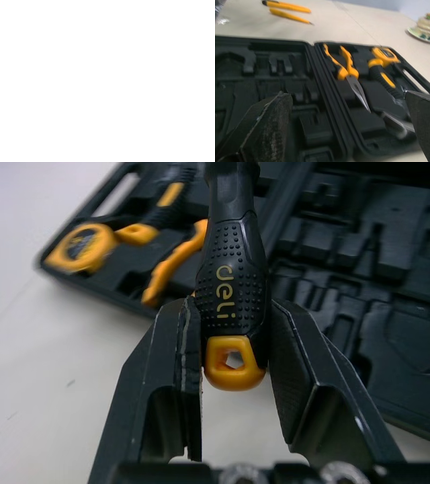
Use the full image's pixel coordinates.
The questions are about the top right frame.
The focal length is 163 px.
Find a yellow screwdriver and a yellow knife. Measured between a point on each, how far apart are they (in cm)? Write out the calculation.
Yellow screwdriver: pixel (290, 16), depth ~ 43.7 cm
Yellow knife: pixel (286, 5), depth ~ 49.0 cm
Gap in the image plane ~ 6.0 cm
Depth gap = 49.0 - 43.7 = 5.3 cm
Total distance = sqrt(gap in the image plane**2 + depth gap**2) = sqrt(6.0**2 + 5.3**2) = 8.0 cm
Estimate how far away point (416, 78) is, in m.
0.292
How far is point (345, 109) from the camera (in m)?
0.188
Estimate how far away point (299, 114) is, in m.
0.188
